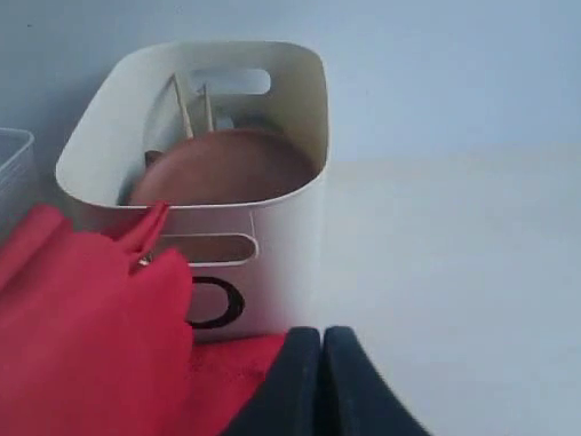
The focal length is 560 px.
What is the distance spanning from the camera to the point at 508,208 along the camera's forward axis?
1.803 feet

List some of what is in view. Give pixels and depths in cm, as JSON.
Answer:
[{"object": "round brown wooden plate", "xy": [229, 166], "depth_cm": 47.2}, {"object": "cream bin", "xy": [293, 224], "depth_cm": 35.5}]

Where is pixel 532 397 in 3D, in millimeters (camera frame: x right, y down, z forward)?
(170, 126, 392)

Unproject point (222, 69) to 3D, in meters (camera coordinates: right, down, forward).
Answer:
(-0.064, -0.141, 0.540)

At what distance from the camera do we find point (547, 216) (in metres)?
0.539

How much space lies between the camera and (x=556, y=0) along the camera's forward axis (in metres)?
0.517

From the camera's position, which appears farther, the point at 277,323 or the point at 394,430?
the point at 277,323

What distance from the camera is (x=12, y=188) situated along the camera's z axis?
493 mm

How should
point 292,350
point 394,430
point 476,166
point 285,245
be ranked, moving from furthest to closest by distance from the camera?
point 476,166, point 285,245, point 292,350, point 394,430

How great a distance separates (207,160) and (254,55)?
11.9 cm

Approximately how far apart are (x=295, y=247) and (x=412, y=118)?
28.2 cm

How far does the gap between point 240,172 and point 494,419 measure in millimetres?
265

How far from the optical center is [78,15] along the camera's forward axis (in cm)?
50.8

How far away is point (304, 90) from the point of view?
1.674 ft

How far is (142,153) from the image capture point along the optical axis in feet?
1.732

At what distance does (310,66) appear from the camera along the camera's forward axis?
0.496 meters

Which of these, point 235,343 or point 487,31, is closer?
point 235,343

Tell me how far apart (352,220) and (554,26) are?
0.269 meters
